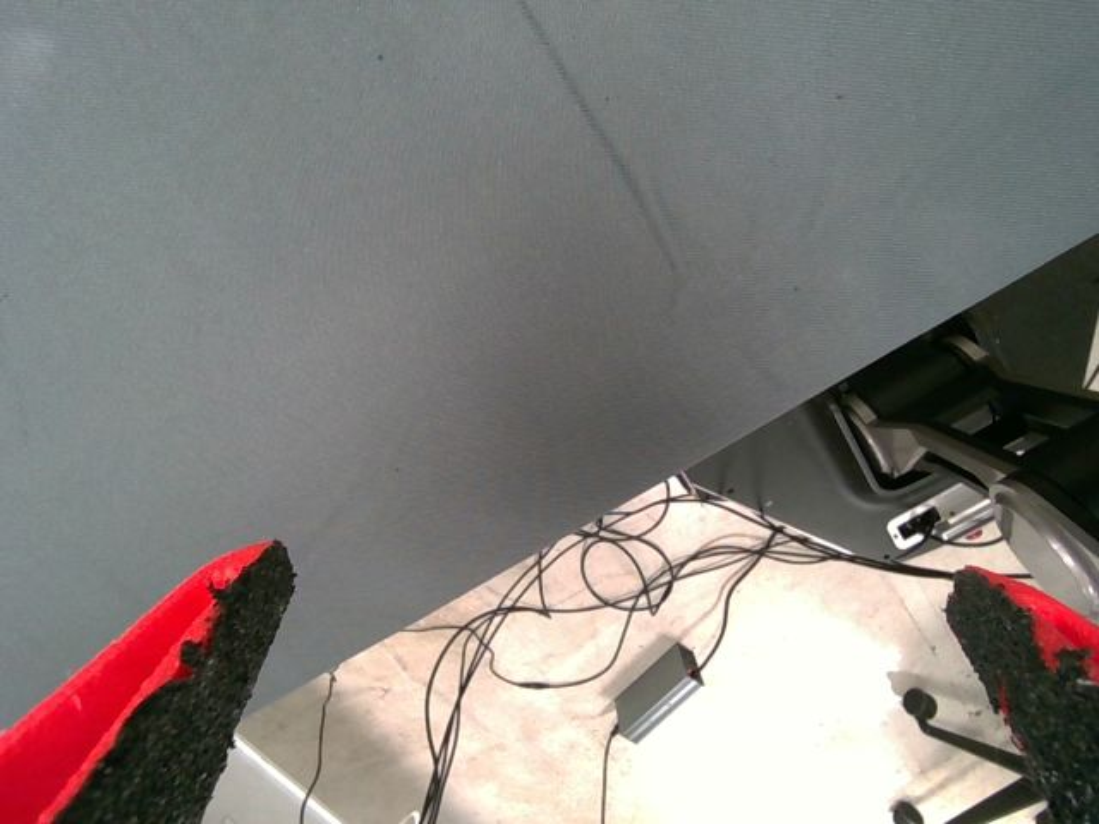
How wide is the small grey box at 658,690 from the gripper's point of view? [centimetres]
10.2
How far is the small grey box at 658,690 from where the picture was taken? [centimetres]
141.1
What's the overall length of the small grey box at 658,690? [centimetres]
23.6
